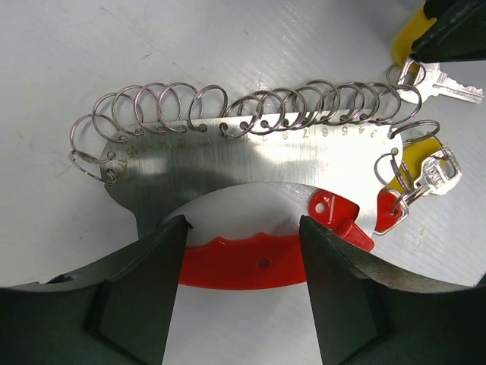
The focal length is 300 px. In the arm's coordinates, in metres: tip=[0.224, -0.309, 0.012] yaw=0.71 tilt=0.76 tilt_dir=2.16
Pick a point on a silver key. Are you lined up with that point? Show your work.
Silver key: pixel (433, 83)
Spot straight below the gripper: (234, 223)
Gap right in the picture ≈ 0.104 m
Gap up in the picture ≈ 0.072 m
Picture right, in the arm's axes = (cos(yaw), sin(yaw)) = (cos(0.71), sin(0.71)) = (0.758, 0.652)
Picture up, in the arm's axes = (-sin(yaw), cos(yaw)) = (-0.652, 0.758)
Move = gap right × picture right + gap up × picture up = 0.104 × (0.758, 0.652) + 0.072 × (-0.652, 0.758) = (0.032, 0.122) m
Target = tip + move = (0.224, -0.309) + (0.032, 0.122) = (0.256, -0.187) m
Length of the move = √(0.032² + 0.122²) = 0.126 m
Lined up (within 0.02 m)? 0.126 ≥ 0.02, so no
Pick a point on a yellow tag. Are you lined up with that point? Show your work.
Yellow tag: pixel (419, 24)
Spot straight below the gripper: (234, 223)
Gap right in the picture ≈ 0.094 m
Gap up in the picture ≈ 0.100 m
Picture right, in the arm's axes = (cos(yaw), sin(yaw)) = (cos(0.71), sin(0.71)) = (0.758, 0.652)
Picture up, in the arm's axes = (-sin(yaw), cos(yaw)) = (-0.652, 0.758)
Move = gap right × picture right + gap up × picture up = 0.094 × (0.758, 0.652) + 0.100 × (-0.652, 0.758) = (0.006, 0.137) m
Target = tip + move = (0.224, -0.309) + (0.006, 0.137) = (0.230, -0.172) m
Length of the move = √(0.006² + 0.137²) = 0.137 m
Lined up (within 0.02 m)? 0.137 ≥ 0.02, so no
